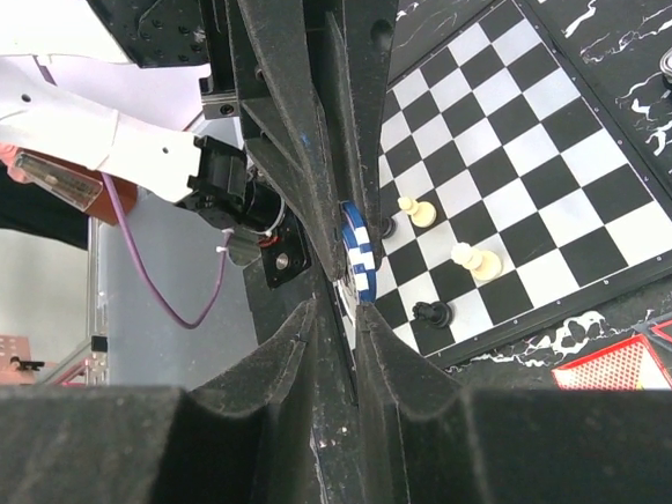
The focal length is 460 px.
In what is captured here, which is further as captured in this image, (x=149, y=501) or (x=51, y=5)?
(x=51, y=5)

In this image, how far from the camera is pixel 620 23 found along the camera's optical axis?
379 millimetres

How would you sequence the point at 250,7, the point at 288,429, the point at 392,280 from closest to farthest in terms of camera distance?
the point at 288,429
the point at 250,7
the point at 392,280

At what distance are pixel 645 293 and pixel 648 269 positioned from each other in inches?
0.94

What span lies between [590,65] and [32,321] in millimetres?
2171

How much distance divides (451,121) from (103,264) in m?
0.78

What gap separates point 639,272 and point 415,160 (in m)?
0.22

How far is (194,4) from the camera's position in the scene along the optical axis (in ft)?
0.76

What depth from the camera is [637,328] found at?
0.31 meters

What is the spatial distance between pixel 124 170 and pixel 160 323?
13.63 inches

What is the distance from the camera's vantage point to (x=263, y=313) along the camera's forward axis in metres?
0.57

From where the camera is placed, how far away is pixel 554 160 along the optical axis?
1.200 ft

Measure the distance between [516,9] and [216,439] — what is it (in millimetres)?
493

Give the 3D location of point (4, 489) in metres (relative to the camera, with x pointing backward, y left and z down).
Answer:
(-0.030, 0.022, 0.016)

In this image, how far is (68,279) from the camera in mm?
2053

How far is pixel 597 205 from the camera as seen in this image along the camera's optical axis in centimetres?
33.6

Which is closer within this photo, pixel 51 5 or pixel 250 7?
pixel 250 7

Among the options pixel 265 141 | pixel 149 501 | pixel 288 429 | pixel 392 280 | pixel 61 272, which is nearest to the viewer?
pixel 149 501

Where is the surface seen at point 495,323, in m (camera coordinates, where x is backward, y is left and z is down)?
(-0.364, -0.129, 0.057)

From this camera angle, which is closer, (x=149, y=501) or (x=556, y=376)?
(x=149, y=501)

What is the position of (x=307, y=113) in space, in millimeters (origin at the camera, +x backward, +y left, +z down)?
(-145, 9, -44)

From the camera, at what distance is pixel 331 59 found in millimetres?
158

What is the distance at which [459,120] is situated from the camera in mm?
434
